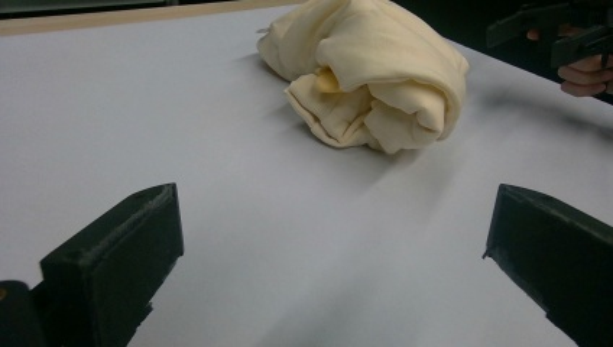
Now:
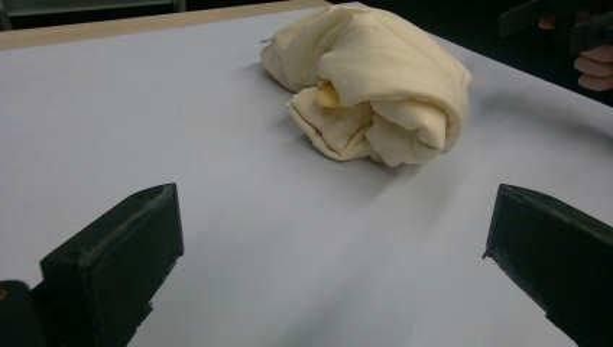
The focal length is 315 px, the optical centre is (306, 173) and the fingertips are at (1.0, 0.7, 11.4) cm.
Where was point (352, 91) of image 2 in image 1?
[351, 75]
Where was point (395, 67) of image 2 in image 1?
[394, 50]
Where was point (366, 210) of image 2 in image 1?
[365, 199]
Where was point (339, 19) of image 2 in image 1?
[337, 5]
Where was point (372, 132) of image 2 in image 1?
[370, 118]
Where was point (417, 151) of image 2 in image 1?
[416, 135]
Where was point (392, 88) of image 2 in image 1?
[391, 70]
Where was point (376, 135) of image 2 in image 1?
[375, 120]
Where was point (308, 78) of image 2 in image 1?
[305, 67]
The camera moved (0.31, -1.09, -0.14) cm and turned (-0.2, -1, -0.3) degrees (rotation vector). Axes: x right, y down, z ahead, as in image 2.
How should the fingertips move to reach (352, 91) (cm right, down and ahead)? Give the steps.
Match in image 1: (351, 75)
Lens distortion: small
Corrected for the turn = (351, 75) rotated by (0.2, 1, 0.3) degrees = (357, 74)
Shift in y = 74 - 91 = -17 px
Pixels from centre = 74 - 173 = -99 px
Depth = (focal length * move down - pixels from centre * move ahead) / shift = (315 * (-1.09) - (-99) * (-0.14)) / (-17) = (-343.35 - 13.86) / (-17) = -357.21 / (-17) = 21.0 cm
Right of the camera = (x - centre x) * depth / focal length = (352 - 306) * 21.0 / 315 = 3.1 cm
Down from the camera = (y - centre y) * depth / focal length = (91 - 173) * 21.0 / 315 = -5.5 cm
From the fingertips = (right, down, depth) - fingertips = (3.1, -5.5, 21.0) - (1.0, 0.7, 11.4) = (2.1, -6.2, 9.6) cm
Would the fingertips close on that exact spot? no
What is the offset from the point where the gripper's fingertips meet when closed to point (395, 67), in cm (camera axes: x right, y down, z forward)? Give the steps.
Match in image 1: (394, 50)
Lens distortion: small
Corrected for the turn = (394, 50) rotated by (0.2, 1, 0.3) degrees = (401, 49)
Shift in y = 49 - 67 = -18 px
Pixels from centre = 49 - 173 = -124 px
Depth = (focal length * move down - pixels from centre * move ahead) / shift = (315 * (-1.09) - (-124) * (-0.14)) / (-18) = (-343.35 - 17.36) / (-18) = -360.71 / (-18) = 20.0 cm
Right of the camera = (x - centre x) * depth / focal length = (395 - 306) * 20.0 / 315 = 5.7 cm
Down from the camera = (y - centre y) * depth / focal length = (67 - 173) * 20.0 / 315 = -6.7 cm
From the fingertips = (right, down, depth) - fingertips = (5.7, -6.7, 20.0) - (1.0, 0.7, 11.4) = (4.7, -7.4, 8.6) cm
Would the fingertips close on that exact spot? no
